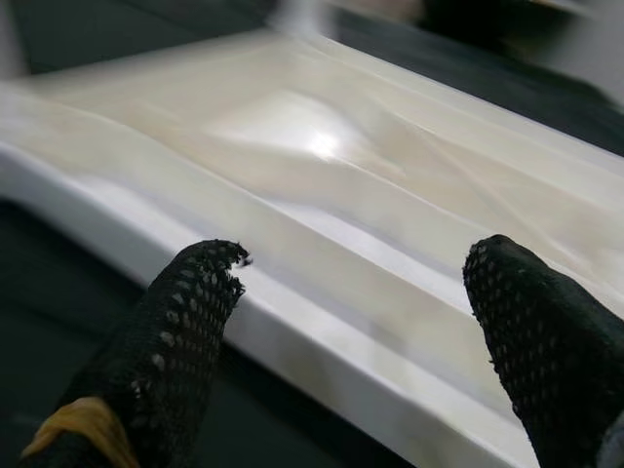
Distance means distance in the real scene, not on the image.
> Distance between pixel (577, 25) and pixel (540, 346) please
Approximately 40.0 in.
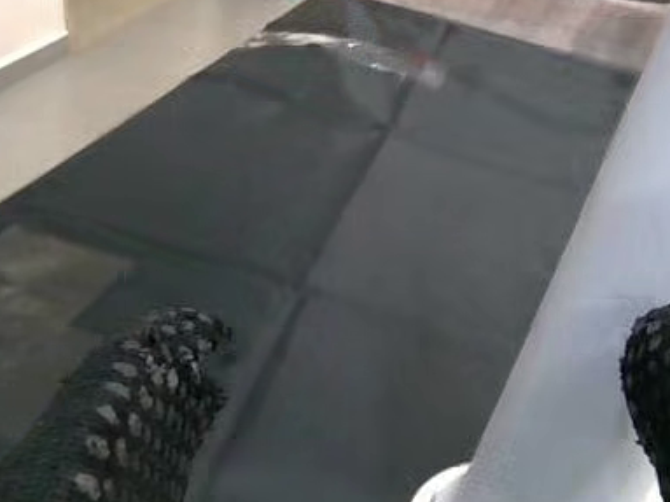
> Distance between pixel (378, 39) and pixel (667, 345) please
Approximately 22.2 in.
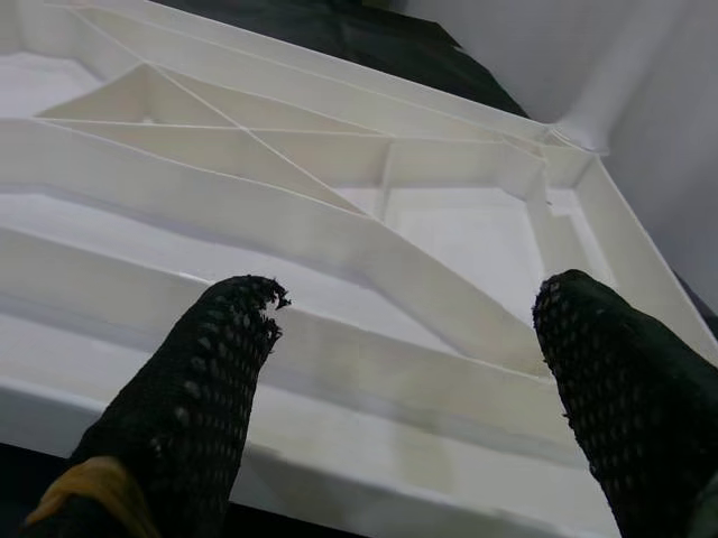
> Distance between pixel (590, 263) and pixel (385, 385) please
Approximately 6.8 in.
